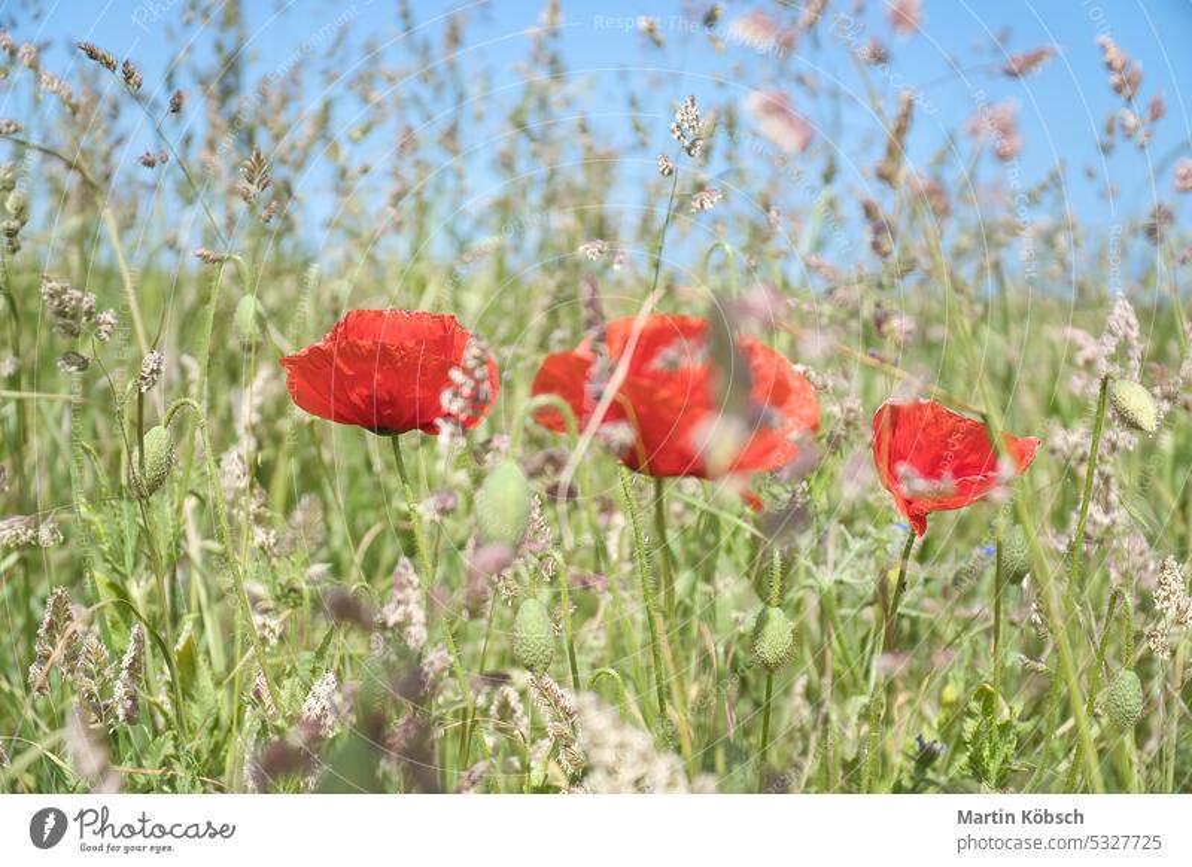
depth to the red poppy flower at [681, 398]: 47.7 centimeters
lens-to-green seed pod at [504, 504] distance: 42.6 centimeters
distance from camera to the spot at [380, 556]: 61.4 centimeters
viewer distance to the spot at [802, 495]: 51.5 centimeters
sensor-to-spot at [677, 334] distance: 48.3 centimeters
